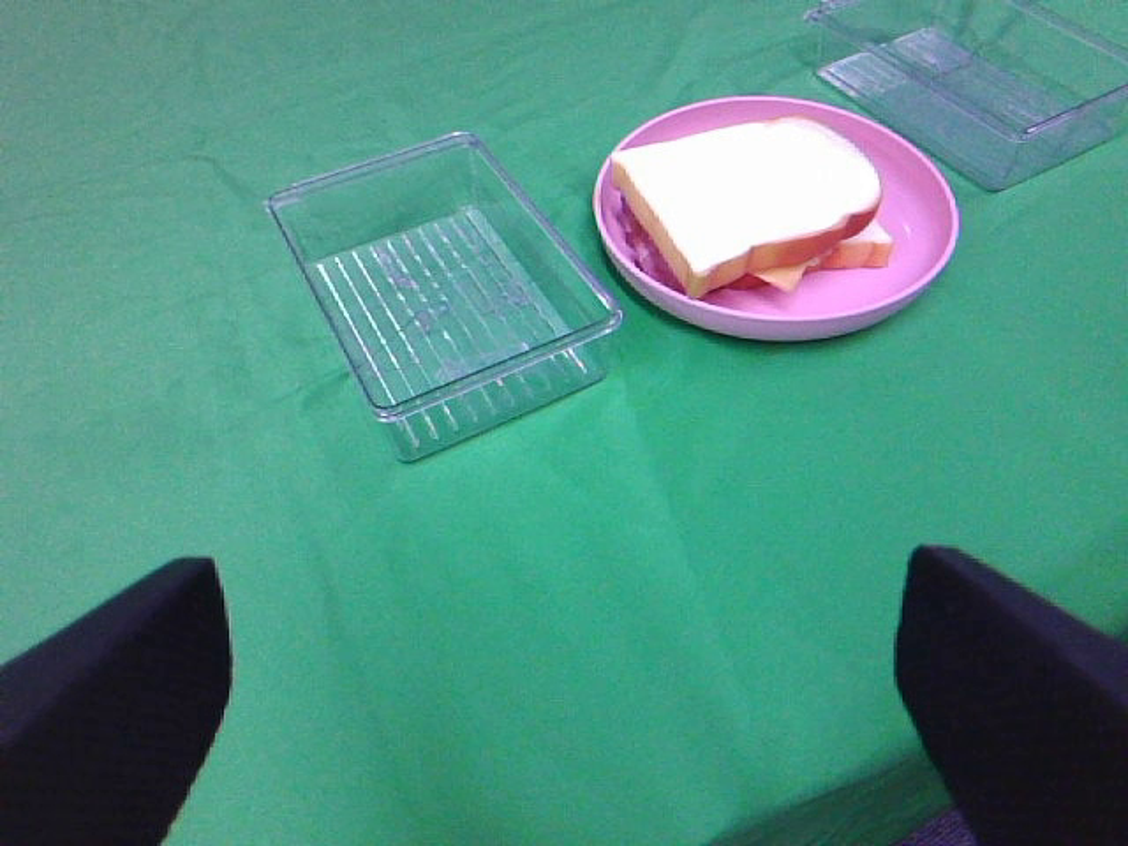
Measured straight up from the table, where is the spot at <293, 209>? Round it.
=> Roughly 4 cm
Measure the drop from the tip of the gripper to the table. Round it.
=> Roughly 25 cm
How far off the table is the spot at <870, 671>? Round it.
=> Roughly 0 cm
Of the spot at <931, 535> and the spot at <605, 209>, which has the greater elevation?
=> The spot at <605, 209>
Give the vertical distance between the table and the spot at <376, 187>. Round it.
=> Roughly 3 cm
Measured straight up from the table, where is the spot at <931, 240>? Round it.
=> Roughly 2 cm
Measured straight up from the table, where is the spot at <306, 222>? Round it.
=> Roughly 3 cm
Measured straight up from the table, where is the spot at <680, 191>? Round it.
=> Roughly 4 cm
